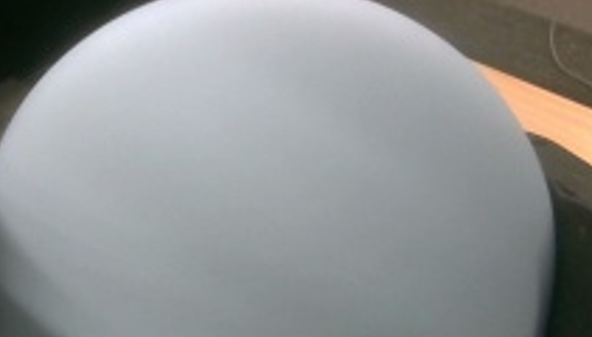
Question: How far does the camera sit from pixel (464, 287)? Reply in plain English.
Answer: I'd estimate 7.5 centimeters.

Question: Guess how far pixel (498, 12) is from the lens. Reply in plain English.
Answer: Close to 174.4 centimeters.

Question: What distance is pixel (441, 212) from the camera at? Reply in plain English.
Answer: I'd say 7.4 centimeters.

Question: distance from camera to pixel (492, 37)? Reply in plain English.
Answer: Looks like 167.2 centimeters.

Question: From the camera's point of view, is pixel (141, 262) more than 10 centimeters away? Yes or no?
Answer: No

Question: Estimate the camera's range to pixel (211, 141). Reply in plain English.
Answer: 7.0 centimeters.

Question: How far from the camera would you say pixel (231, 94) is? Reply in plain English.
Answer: 7.1 centimeters, roughly.

